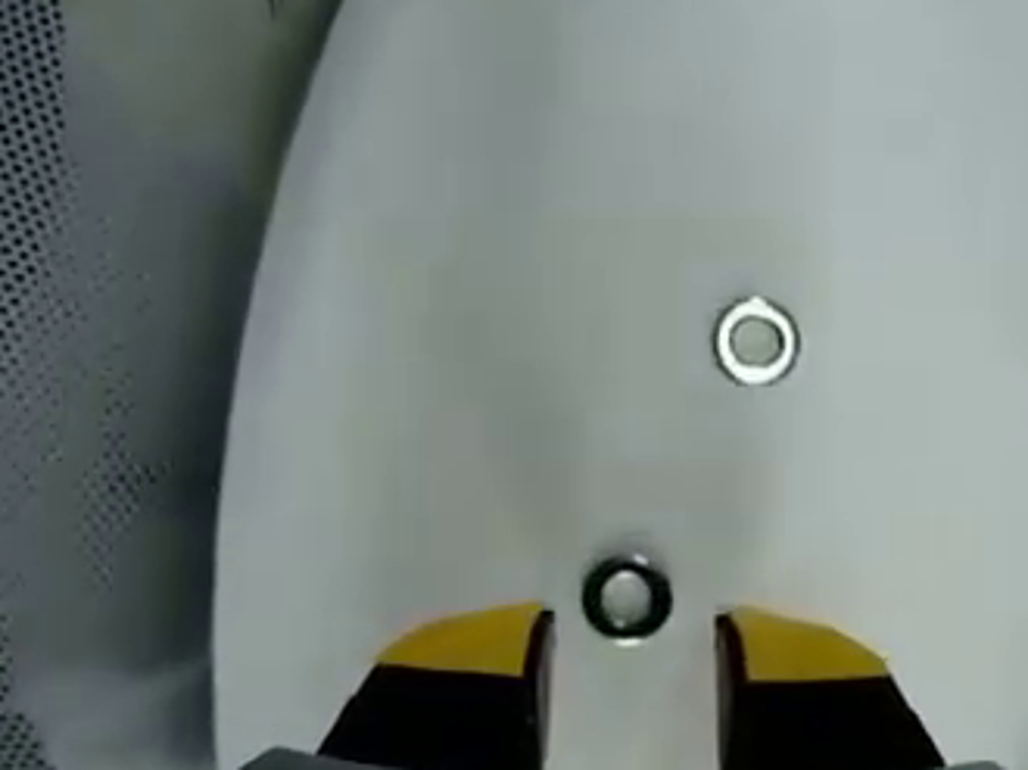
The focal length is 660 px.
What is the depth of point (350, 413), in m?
0.145
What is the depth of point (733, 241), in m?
0.147
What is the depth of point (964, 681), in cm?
12.2
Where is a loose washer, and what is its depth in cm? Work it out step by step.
Position in the image: (624, 600)
Edges: (580, 600), (671, 600)
Span in the image = 671 - 580 = 91 px
Actual span ≈ 1.9 cm
Distance = focal length * actual span / span in the image = 660 * 1.9 / 91 = 13.8 cm
